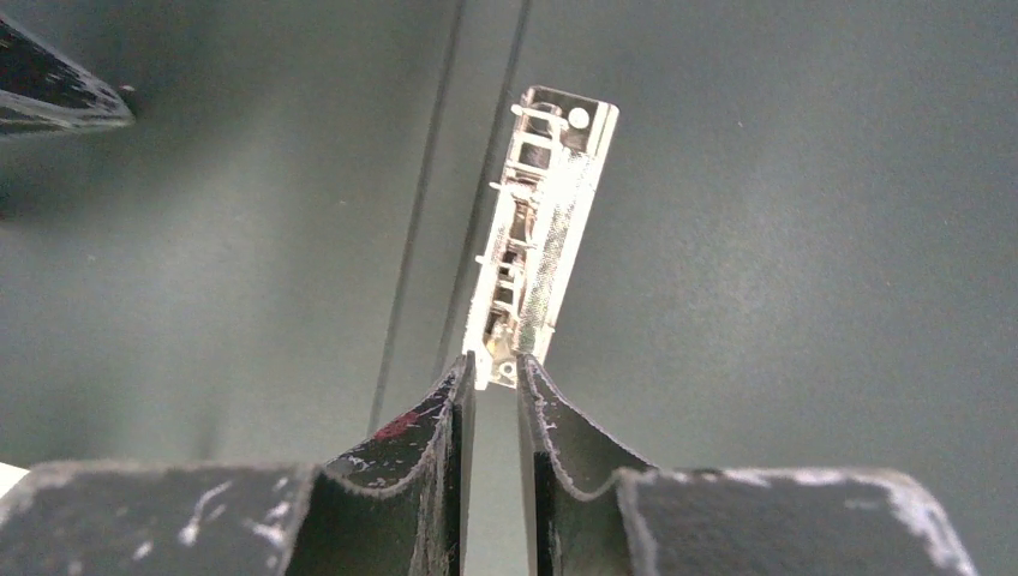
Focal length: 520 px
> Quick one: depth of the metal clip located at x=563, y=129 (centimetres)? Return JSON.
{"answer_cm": 16.3}
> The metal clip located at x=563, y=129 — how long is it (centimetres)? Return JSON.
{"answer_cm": 10.1}
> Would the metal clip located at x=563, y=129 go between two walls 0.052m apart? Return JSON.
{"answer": true}
